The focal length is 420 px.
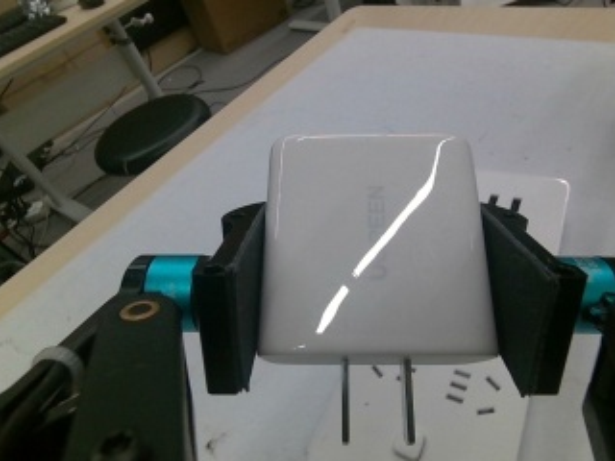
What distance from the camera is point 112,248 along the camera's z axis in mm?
394

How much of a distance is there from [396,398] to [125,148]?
99.5cm

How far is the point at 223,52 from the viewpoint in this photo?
94.64 inches

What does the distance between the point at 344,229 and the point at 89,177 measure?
2037 millimetres

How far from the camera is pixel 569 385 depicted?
0.205 m

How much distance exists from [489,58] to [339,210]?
0.434 meters

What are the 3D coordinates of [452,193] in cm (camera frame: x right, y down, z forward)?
(2.9, -0.8, 8.3)

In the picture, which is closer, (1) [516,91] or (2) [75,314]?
(2) [75,314]

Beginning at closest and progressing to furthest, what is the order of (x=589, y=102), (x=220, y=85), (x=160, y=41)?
1. (x=589, y=102)
2. (x=220, y=85)
3. (x=160, y=41)

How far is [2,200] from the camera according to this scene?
1.900 m

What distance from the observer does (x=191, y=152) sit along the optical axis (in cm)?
47.7

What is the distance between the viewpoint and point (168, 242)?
376mm

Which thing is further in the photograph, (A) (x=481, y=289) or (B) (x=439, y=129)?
(B) (x=439, y=129)

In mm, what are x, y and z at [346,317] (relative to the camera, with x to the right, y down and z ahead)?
(7, 16, 77)

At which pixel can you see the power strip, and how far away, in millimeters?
(464, 412), 186 millimeters

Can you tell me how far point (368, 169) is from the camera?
0.086 metres

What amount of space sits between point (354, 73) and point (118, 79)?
1.556m

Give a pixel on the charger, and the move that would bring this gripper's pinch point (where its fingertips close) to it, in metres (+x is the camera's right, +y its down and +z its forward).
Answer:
(371,258), offset (-0.004, -0.002, -0.034)

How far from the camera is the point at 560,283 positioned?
5.9 cm
